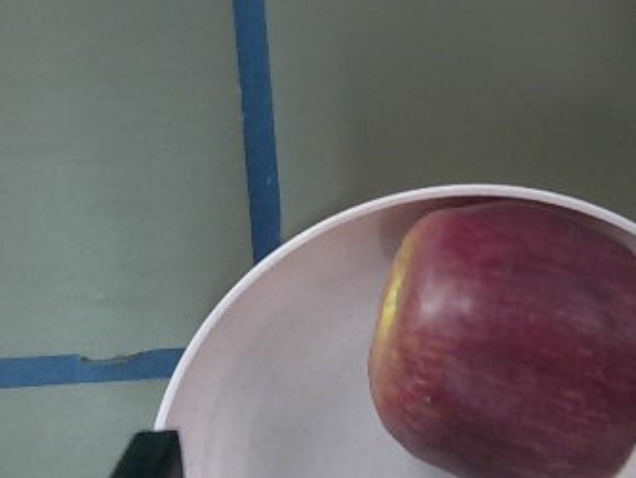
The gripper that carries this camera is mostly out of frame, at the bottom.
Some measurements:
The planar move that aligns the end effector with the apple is 0.018 m to the right and 0.002 m up.
